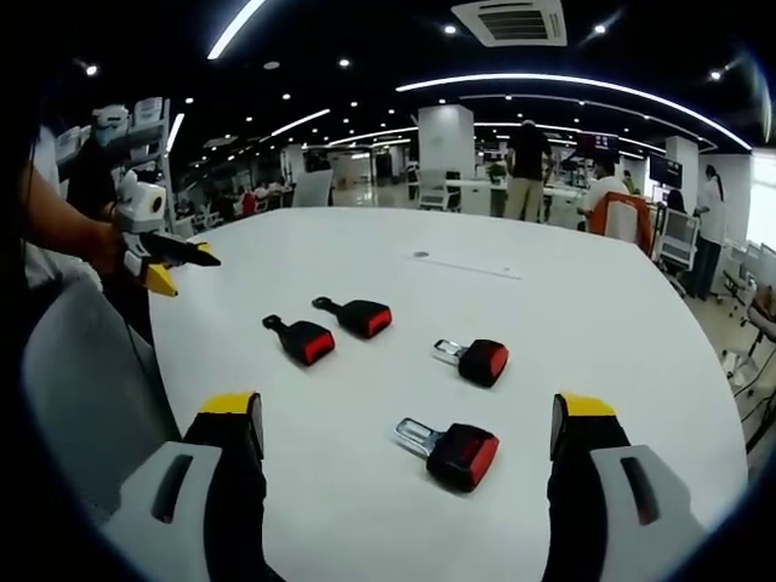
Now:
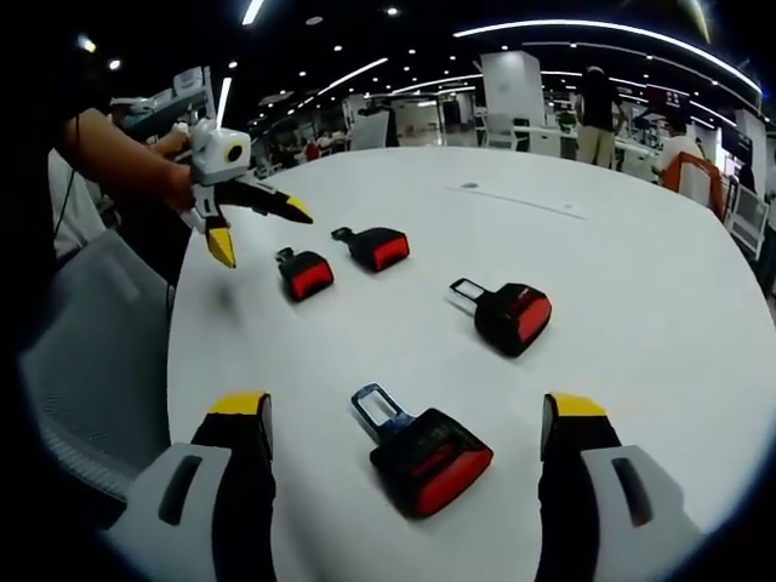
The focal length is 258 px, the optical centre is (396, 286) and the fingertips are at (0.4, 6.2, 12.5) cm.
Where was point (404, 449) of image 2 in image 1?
[449, 449]
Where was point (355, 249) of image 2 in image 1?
[343, 318]
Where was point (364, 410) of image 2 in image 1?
[407, 435]
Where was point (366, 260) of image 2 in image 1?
[357, 328]
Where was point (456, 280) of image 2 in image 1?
[437, 341]
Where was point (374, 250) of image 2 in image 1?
[367, 321]
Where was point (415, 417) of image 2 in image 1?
[444, 432]
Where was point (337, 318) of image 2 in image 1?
[346, 376]
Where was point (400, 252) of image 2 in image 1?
[386, 321]
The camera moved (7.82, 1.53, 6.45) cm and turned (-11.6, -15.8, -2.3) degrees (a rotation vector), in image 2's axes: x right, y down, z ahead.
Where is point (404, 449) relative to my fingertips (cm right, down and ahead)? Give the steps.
Match in image 1: (449, 449)
Lens distortion: too large to triangulate
Depth ≈ 10.3 cm
Right of the camera ≈ 0.4 cm
Down from the camera ≈ 7.7 cm
Offset = (right, down, depth) - fingertips = (0.4, 7.7, 10.3) - (0.4, 6.2, 12.5) = (0.0, 1.5, -2.2) cm
Between the fingers? maybe
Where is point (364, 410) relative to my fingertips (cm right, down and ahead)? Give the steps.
Match in image 1: (407, 435)
Lens distortion: large, but it has little effect on this depth
Corrected for the turn = (407, 435) rotated by (11.6, 15.8, 2.3) degrees = (472, 378)
Parallax in x = 472 - 364 = 108 px
Pixels from centre = 472 - 396 = 76 px
Depth = (focal length · move right - pixels from centre · move ahead) / parallax = (258 · 7.82 - 76 · 6.45) / 108 = (2017.56 - 490.2) / 108 = 1527.36 / 108 = 14.1 cm
Right of the camera ≈ -2.0 cm
Down from the camera ≈ 7.4 cm
Offset = (right, down, depth) - fingertips = (-2.0, 7.4, 14.1) - (0.4, 6.2, 12.5) = (-2.4, 1.2, 1.6) cm
Between the fingers? no
